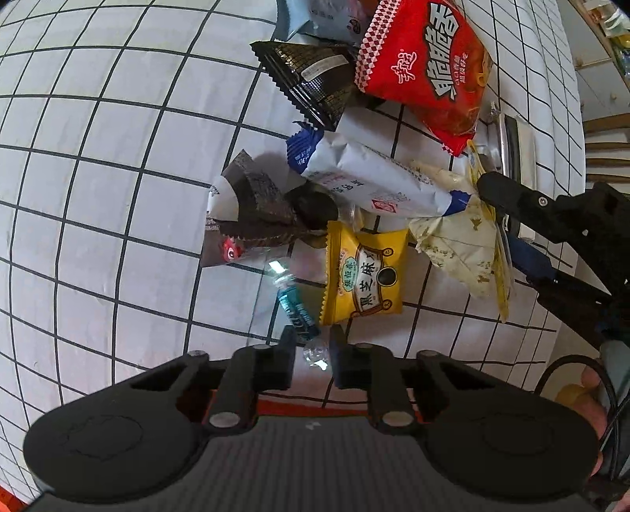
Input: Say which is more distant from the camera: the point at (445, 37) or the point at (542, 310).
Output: The point at (542, 310).
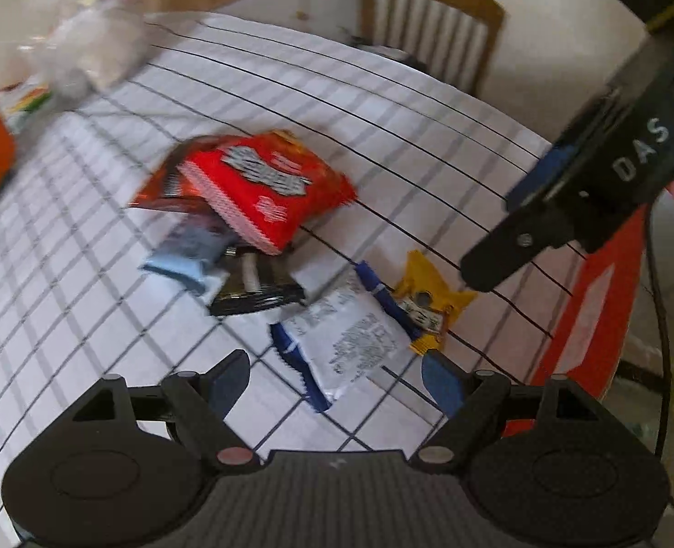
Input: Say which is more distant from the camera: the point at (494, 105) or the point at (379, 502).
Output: The point at (494, 105).
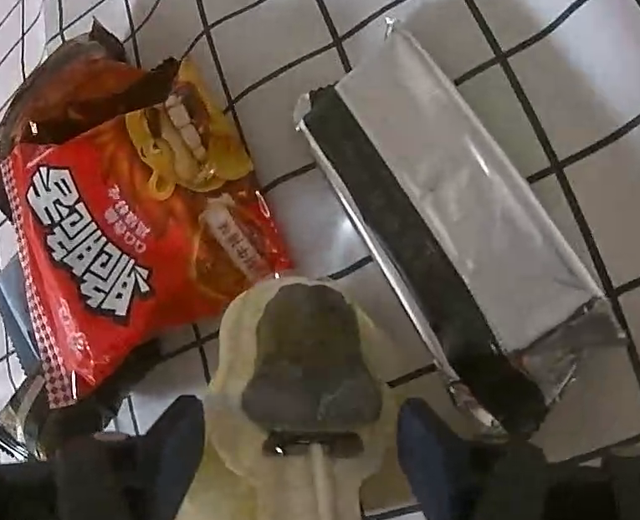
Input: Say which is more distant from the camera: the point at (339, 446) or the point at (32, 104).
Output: The point at (32, 104).
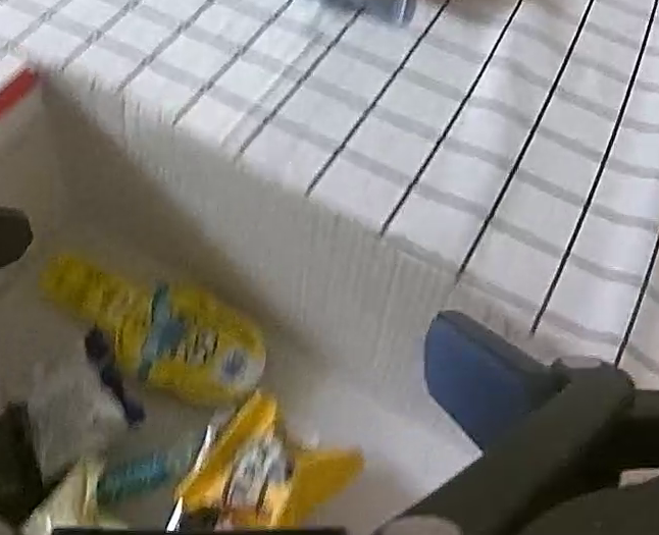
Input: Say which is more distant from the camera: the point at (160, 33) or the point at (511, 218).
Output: The point at (160, 33).
